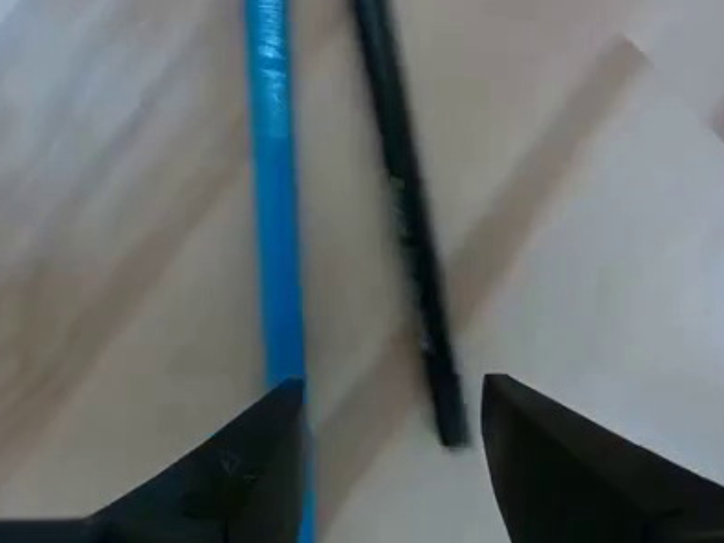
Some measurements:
Prompt: In this picture, the blue pencil at pixel <274, 184> is left of the gripper or right? Reply in plain English.
Response: Relative to the gripper, the blue pencil at pixel <274, 184> is on the left.

Prompt: In this image, how far are the gripper's fingertips from the black pencil at pixel <404, 204>? Reply in plain English.
Response: The gap from the gripper tips to the black pencil at pixel <404, 204> is around 1.5 in.

Prompt: How far ahead along the tool axis is the blue pencil at pixel <274, 184> from the TCP? Reply in plain English.
Response: The remaining forward travel before the fingers are even with the blue pencil at pixel <274, 184> is 0.5 in.

